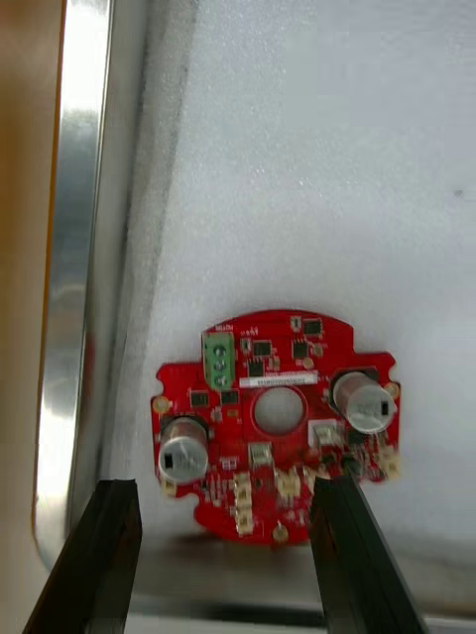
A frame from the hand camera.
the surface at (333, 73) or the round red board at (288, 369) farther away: round red board at (288, 369)
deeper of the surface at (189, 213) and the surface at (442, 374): surface at (442, 374)
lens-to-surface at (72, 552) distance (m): 0.08
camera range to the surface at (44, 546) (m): 0.13
